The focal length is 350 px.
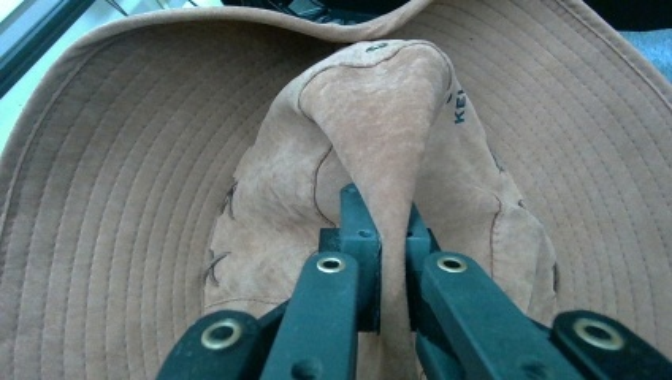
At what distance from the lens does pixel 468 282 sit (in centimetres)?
6.7

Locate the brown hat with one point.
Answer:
(141, 197)

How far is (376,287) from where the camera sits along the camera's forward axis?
8.5 centimetres

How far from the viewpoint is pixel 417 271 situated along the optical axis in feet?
0.277

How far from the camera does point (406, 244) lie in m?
0.086

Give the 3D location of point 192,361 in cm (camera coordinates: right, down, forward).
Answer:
(-2.2, 2.7, 5.3)

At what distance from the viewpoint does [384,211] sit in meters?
0.089

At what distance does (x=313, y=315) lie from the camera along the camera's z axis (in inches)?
2.35

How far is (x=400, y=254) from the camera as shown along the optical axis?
0.280ft

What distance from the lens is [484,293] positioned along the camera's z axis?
0.064m
